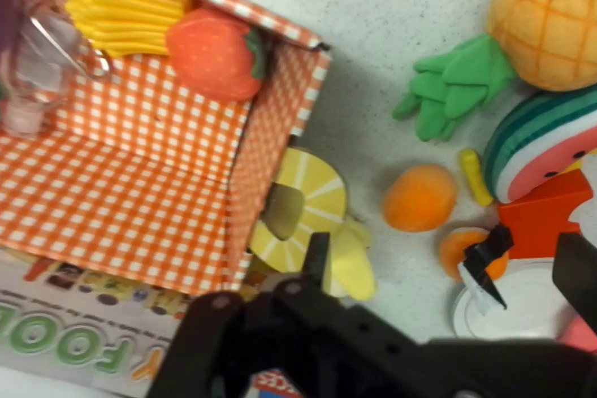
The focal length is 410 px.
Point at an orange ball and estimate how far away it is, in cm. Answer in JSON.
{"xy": [421, 196], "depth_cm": 29.7}
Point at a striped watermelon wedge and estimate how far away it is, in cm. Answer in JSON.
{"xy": [559, 124], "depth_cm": 25.5}
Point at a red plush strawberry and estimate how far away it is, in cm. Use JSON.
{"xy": [215, 46], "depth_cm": 21.8}
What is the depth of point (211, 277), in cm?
27.1
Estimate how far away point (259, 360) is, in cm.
11.4
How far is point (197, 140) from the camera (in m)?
0.299
